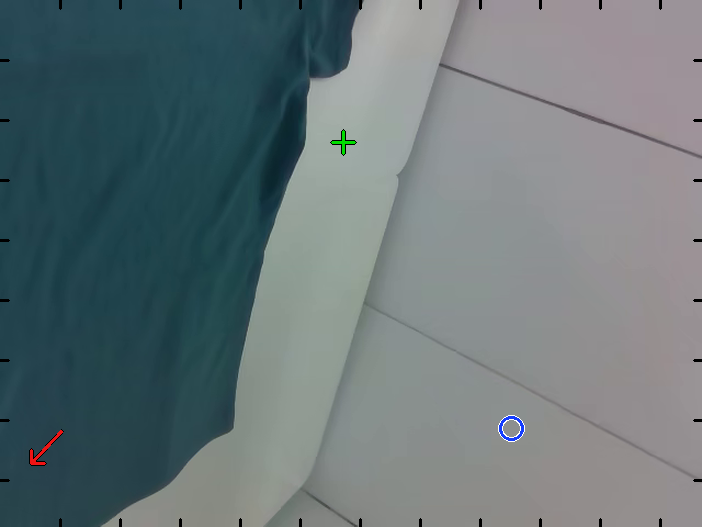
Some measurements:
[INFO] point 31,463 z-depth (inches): 19.8
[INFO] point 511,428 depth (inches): 38.2
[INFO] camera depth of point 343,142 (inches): 28.8
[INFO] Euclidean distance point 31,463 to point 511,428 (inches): 26.5
